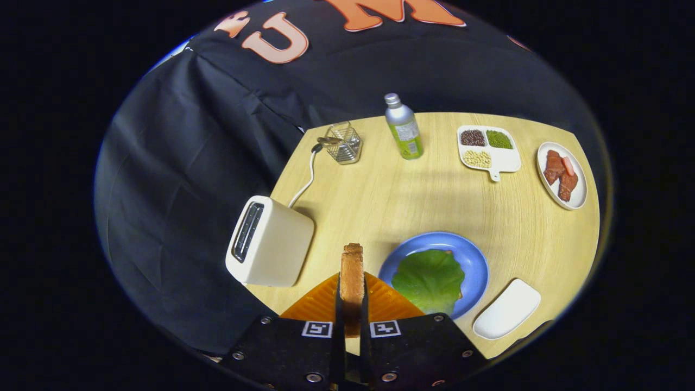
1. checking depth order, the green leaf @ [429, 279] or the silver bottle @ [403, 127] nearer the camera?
The green leaf sits closer.
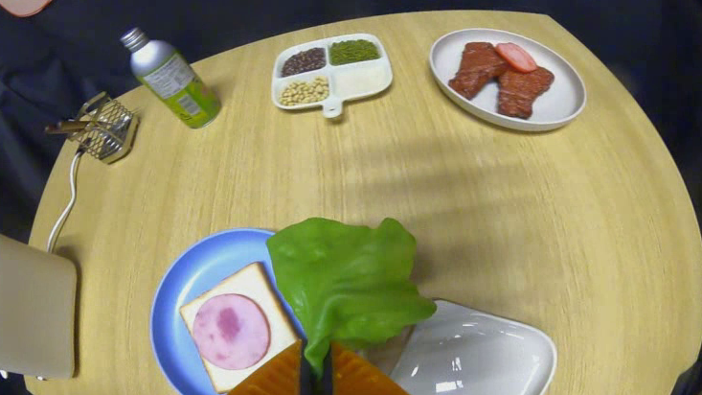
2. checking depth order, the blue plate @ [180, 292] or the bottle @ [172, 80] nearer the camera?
The blue plate sits closer.
